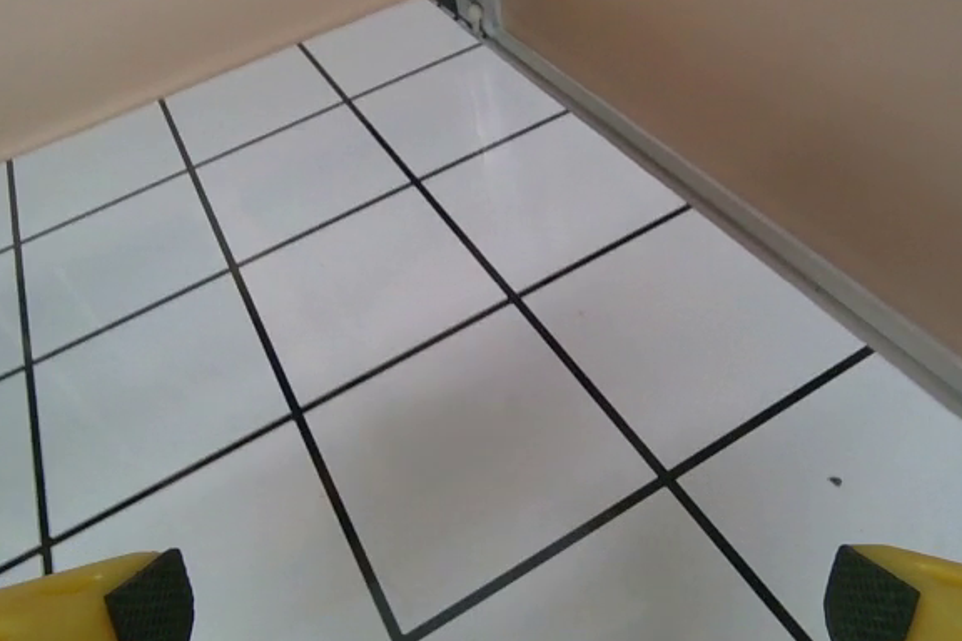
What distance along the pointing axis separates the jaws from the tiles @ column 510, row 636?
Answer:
About 68 millimetres
